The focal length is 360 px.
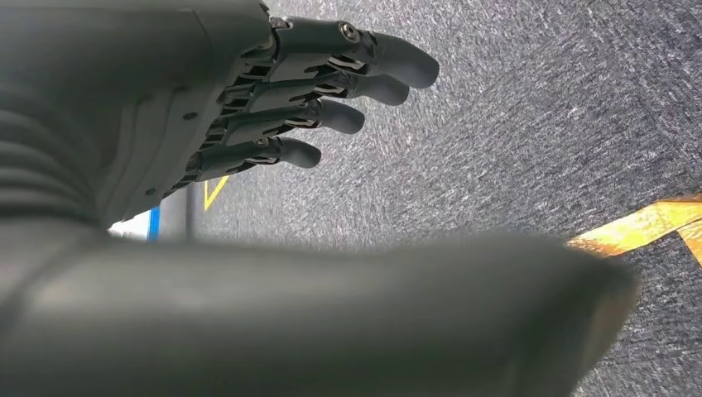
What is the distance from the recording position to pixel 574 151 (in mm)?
428

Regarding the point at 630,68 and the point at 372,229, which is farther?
the point at 372,229

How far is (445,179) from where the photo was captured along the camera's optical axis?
557 mm

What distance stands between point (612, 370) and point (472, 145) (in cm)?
31.8

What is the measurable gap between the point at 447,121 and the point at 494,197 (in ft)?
0.507

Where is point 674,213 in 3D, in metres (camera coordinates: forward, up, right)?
(0.349, -0.018, 0.318)

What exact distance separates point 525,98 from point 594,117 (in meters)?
0.093

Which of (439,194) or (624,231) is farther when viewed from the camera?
(439,194)

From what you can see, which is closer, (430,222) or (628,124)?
(628,124)

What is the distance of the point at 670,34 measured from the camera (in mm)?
380

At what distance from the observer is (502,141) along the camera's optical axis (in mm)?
500

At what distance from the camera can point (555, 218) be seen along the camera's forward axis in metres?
0.430

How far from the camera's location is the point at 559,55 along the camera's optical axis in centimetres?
46.3

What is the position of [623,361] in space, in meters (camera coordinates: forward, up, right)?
(0.356, -0.167, 0.274)

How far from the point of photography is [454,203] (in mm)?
537

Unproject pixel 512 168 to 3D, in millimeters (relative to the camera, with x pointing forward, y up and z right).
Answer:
(481, 37, 218)

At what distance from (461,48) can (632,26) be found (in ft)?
0.756

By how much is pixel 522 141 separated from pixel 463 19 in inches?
9.78

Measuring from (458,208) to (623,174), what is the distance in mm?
205

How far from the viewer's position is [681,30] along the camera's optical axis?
37.5 cm

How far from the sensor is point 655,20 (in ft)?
1.290
